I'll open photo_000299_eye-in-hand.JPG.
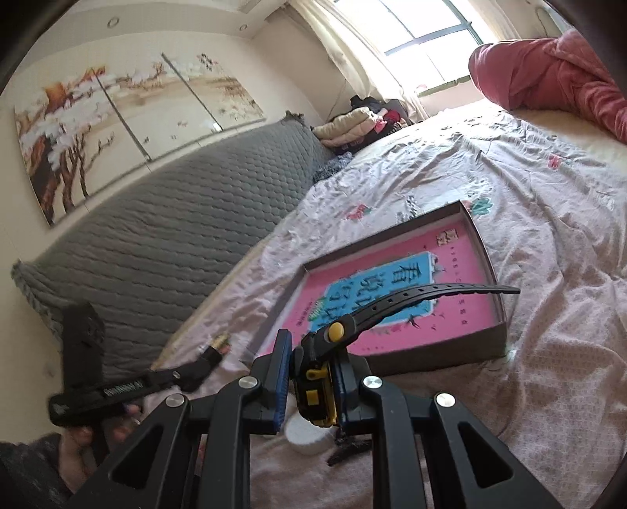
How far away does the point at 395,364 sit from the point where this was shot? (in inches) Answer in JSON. {"answer_in": 6.9}
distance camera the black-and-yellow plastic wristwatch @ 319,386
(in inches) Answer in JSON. {"answer_in": 3.6}
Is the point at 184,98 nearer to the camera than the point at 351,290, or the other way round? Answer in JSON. {"answer": "point at 351,290"}
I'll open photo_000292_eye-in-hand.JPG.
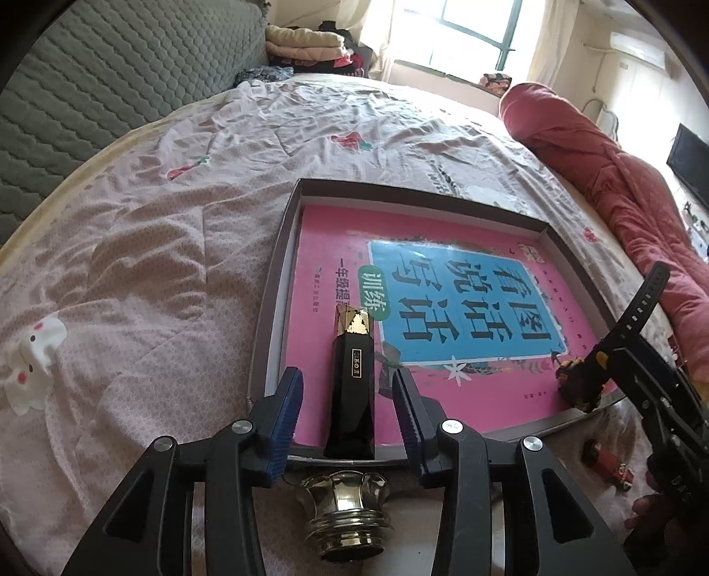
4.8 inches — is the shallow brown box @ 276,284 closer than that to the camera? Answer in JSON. {"answer": false}
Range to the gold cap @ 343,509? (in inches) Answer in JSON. {"answer_in": 3.2}
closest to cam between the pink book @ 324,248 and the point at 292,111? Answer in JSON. {"answer": "pink book @ 324,248"}
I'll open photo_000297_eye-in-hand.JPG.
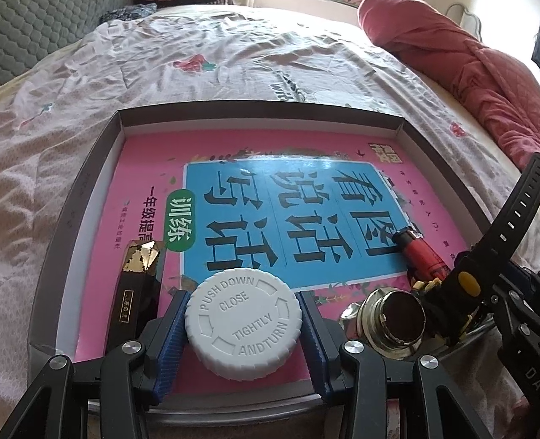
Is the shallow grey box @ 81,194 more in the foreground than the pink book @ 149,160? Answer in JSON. {"answer": true}
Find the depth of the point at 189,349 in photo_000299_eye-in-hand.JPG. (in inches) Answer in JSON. {"answer_in": 18.9}
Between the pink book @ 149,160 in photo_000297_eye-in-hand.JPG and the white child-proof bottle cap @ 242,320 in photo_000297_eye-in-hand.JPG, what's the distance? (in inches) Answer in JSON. {"answer_in": 6.1}
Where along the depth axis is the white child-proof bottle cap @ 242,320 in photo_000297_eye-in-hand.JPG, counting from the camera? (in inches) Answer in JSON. {"answer_in": 3.9}
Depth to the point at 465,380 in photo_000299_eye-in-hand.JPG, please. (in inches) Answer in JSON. {"answer_in": 5.6}
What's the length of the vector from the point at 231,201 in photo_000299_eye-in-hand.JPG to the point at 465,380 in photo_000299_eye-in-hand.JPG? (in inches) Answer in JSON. {"answer_in": 41.5}
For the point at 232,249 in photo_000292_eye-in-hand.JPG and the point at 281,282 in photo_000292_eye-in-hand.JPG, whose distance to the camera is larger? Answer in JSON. {"answer": "point at 232,249 in photo_000292_eye-in-hand.JPG"}
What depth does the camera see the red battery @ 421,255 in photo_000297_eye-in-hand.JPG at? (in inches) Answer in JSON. {"answer_in": 5.9}
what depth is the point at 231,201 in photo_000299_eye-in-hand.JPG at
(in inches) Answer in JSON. {"answer_in": 39.2}
